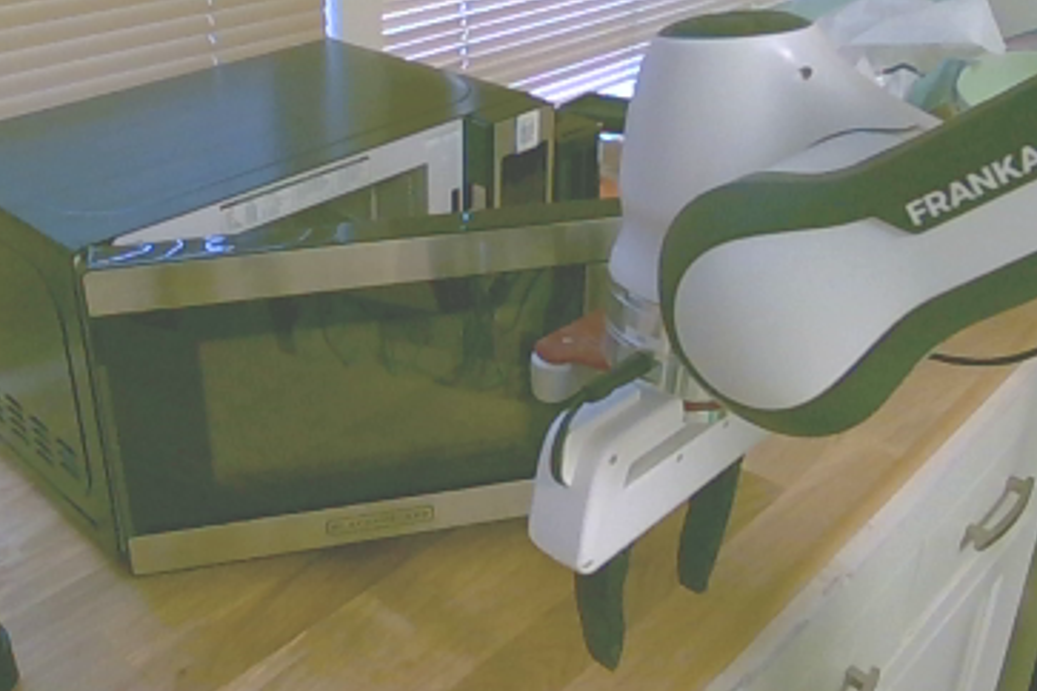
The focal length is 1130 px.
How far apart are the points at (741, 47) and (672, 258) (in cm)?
10.8
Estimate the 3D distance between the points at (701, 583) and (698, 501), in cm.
5.5
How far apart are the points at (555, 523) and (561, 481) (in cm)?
2.3
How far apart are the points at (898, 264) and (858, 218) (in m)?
0.019
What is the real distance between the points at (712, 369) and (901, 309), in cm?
7.1
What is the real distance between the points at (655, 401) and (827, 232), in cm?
18.4
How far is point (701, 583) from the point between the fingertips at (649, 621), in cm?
4.1
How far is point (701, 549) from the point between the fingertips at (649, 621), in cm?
5.1
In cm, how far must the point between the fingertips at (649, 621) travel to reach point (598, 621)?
6.3
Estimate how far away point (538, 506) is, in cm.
54.1
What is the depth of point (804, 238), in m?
0.386
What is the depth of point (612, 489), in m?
0.530
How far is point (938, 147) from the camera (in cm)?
35.9
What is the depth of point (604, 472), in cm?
51.9
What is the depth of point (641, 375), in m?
0.541
